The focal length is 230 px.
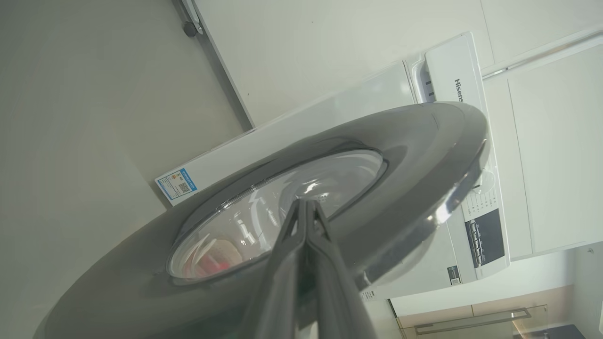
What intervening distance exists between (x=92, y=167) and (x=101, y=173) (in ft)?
0.073

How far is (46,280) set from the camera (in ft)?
1.248

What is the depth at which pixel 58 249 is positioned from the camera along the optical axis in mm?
415

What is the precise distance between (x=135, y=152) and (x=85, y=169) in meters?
0.144

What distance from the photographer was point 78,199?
47.8 cm

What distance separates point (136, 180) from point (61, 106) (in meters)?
0.238

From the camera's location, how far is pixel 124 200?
56.6 cm

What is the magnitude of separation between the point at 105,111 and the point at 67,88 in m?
0.094

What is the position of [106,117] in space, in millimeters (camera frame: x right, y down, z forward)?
(-527, -136, 609)

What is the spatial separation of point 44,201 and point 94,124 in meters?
0.234

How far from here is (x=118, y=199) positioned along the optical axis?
555 mm

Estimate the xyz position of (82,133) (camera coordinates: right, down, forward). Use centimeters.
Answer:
(-52.7, -8.1, 53.7)

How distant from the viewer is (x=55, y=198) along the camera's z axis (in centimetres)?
44.1

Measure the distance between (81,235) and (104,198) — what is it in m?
0.097

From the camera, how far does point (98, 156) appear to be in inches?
21.67

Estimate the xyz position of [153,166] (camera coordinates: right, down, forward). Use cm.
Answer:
(-43.3, -0.1, 67.4)

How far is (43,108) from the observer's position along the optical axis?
18.73 inches

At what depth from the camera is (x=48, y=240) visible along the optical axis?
0.406 meters
